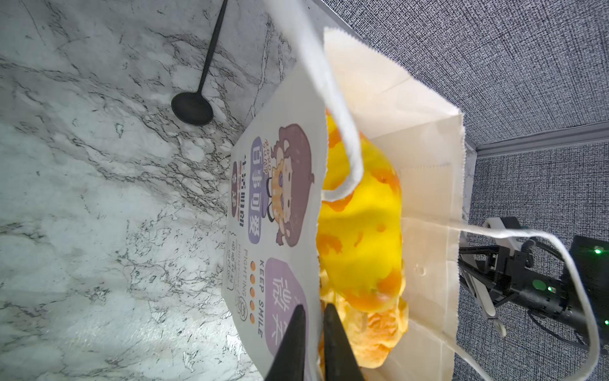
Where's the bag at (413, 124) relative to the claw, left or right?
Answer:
Right.
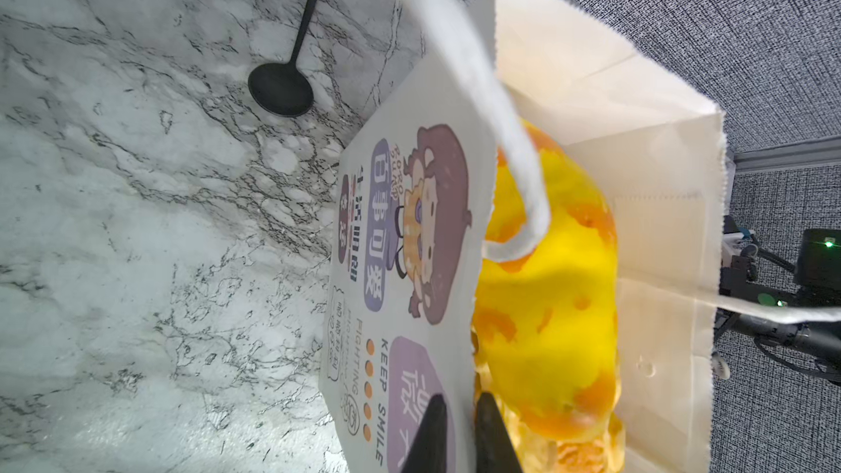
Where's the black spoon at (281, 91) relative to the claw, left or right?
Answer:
Left.
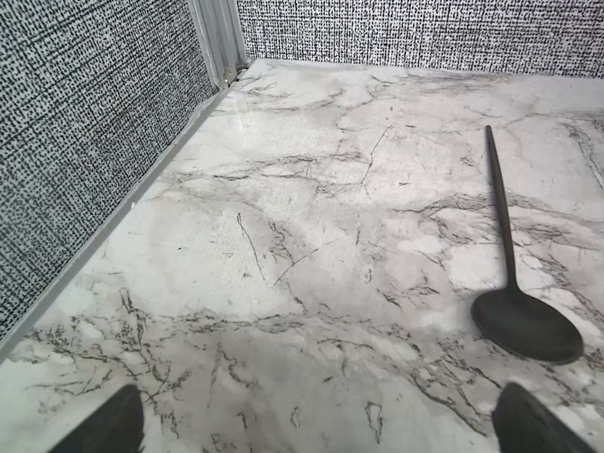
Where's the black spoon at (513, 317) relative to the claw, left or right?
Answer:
Right.
